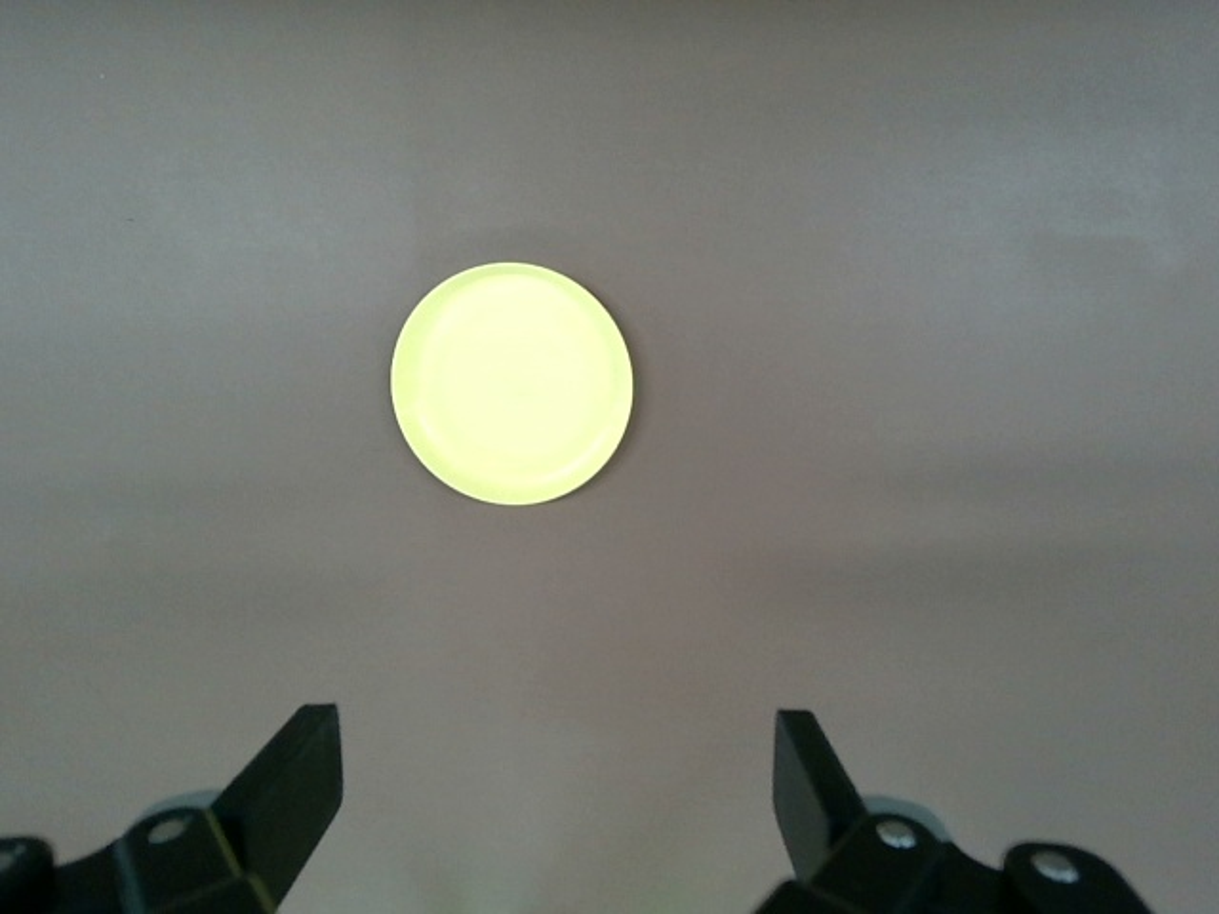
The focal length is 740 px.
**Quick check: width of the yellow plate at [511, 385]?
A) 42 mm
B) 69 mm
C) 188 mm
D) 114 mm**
C

